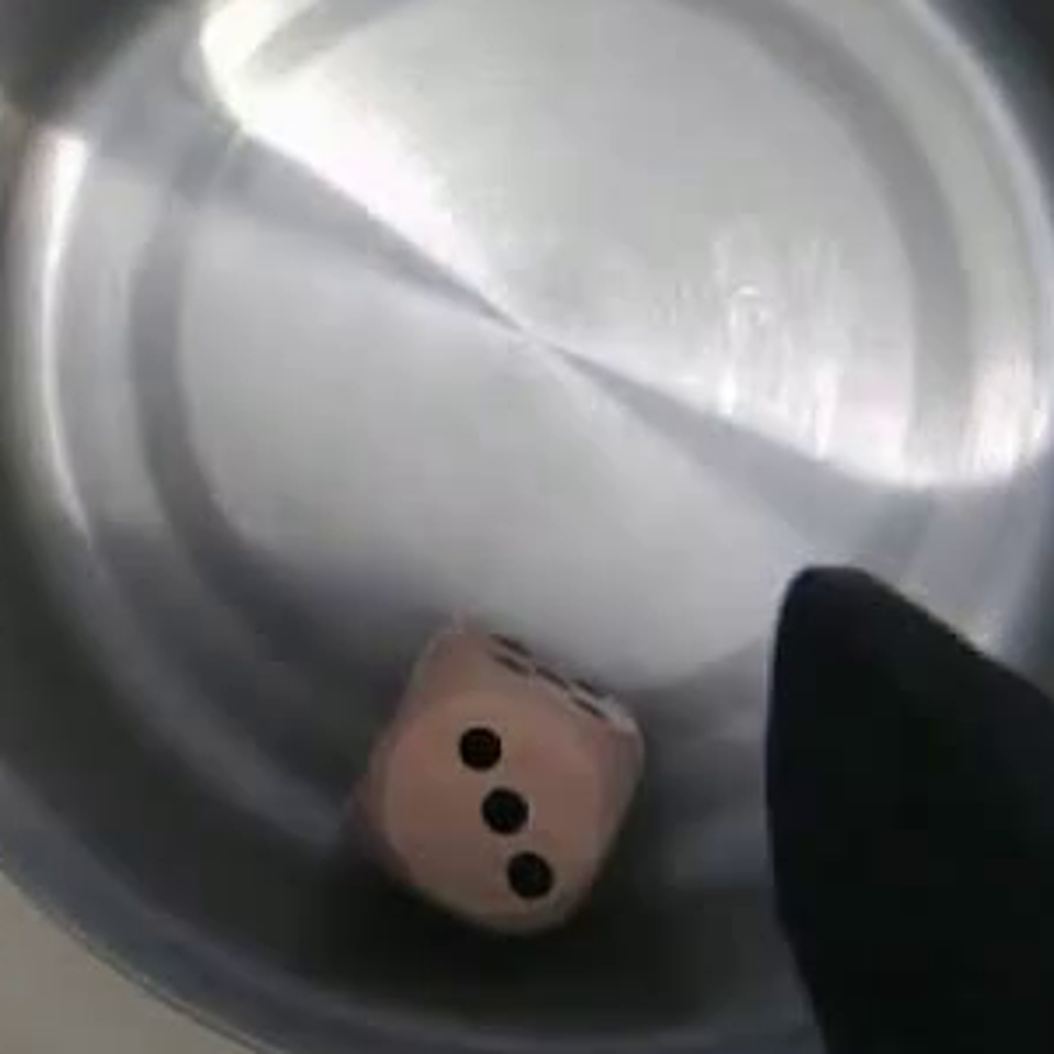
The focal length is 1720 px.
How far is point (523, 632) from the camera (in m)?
0.24
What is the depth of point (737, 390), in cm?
24.3
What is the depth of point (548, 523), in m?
0.24
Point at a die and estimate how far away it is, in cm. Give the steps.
Location: (502, 775)
Endpoints: (438, 906), (556, 671)
Apparent span = sqrt((556 - 438)^2 + (906 - 671)^2) = 263 px
Physical span: about 3.2 cm
Distance from the camera = focal length * physical span / apparent span = 1720 * 3.2 / 263 = 20.9 cm
